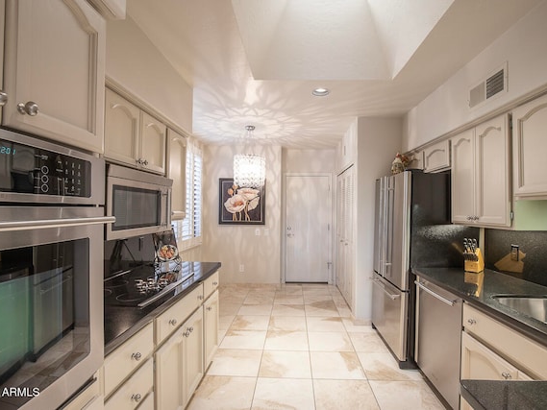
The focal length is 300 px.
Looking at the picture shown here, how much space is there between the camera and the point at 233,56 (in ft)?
7.34

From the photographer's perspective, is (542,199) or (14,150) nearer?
(14,150)

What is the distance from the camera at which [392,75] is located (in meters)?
2.48

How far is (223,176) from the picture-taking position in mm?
5423

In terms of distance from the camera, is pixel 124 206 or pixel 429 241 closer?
pixel 124 206

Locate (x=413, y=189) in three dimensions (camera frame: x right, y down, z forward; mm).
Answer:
(1218, -134, 2618)

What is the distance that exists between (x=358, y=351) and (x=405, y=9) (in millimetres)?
2899

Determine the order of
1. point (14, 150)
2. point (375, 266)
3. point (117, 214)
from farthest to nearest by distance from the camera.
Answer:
point (375, 266)
point (117, 214)
point (14, 150)

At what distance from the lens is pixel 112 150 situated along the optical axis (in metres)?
1.66

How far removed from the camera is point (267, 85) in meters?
2.73

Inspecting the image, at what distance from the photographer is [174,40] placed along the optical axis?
206 centimetres

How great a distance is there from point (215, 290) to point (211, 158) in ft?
10.6

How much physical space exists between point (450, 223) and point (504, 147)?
91 cm

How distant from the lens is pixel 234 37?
2.01m

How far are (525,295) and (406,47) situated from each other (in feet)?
5.94

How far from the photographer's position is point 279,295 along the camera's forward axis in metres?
4.85

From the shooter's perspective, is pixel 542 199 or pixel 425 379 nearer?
pixel 542 199

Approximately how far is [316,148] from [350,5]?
319 cm

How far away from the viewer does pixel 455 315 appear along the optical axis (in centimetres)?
202

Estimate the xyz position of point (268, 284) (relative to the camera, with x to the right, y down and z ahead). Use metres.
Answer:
(-0.08, 1.40, 5.36)

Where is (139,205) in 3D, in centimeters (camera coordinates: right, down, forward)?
(-81, 0, 186)

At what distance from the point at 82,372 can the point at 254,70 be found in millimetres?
2256

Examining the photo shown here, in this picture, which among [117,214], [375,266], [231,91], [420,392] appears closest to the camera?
[117,214]
